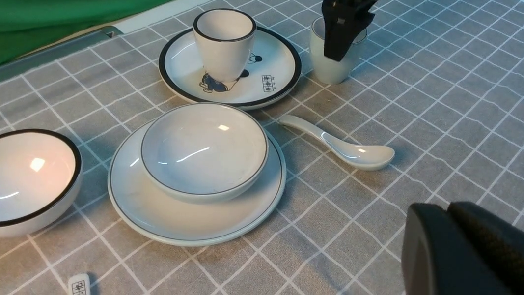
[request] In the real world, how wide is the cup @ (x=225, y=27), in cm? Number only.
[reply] 6.8
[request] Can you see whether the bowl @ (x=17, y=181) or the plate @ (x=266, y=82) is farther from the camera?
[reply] plate
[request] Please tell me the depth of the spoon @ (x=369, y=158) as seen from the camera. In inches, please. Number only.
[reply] 19.6
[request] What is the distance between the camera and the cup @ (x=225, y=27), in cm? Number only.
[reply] 56.7
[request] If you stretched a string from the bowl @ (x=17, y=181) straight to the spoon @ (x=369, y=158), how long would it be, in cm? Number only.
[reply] 35.9
